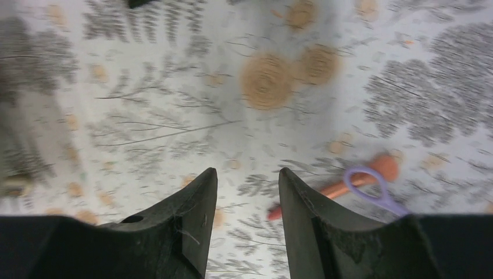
- Quick one: fingertip distance to the thin orange stick at (340, 187)? Report lengths in meters. A rough figure will do.
- Approx. 0.10 m
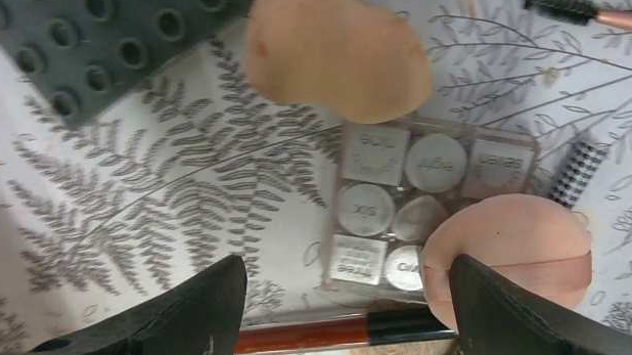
- Quick one: fingertip distance to the red-handled brush at (342, 330)? Report lengths in meters. A rough figure will do.
- Approx. 0.05 m
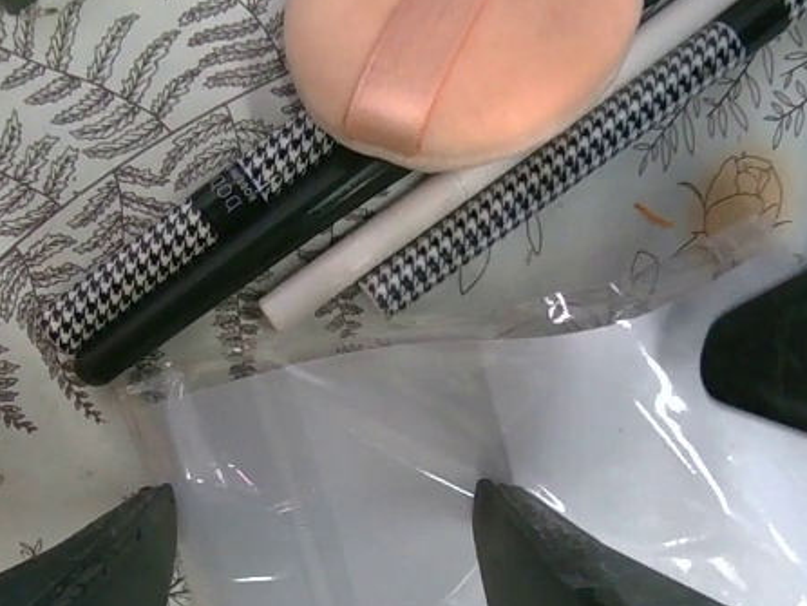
- Quick one: fingertip distance to the houndstooth-handled brushes at (149, 265)? Report lengths in meters. A rough figure will do.
- Approx. 0.06 m
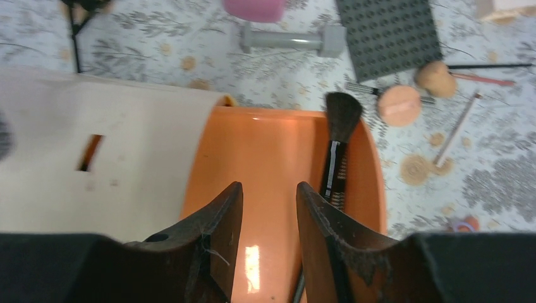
- Quick one: fingertip distance to the orange tray at (253, 151)? Report lengths in meters. A rough figure will do.
- Approx. 0.07 m
